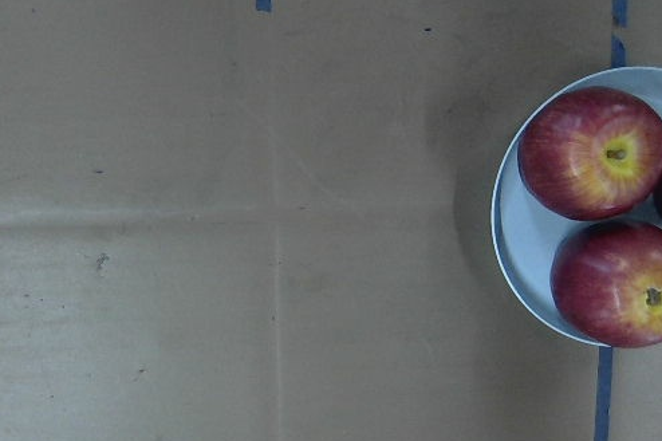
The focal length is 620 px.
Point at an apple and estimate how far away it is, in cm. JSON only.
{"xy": [592, 150], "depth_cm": 34.9}
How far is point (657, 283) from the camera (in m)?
0.358
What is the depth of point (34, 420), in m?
0.441
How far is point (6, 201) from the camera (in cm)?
42.3
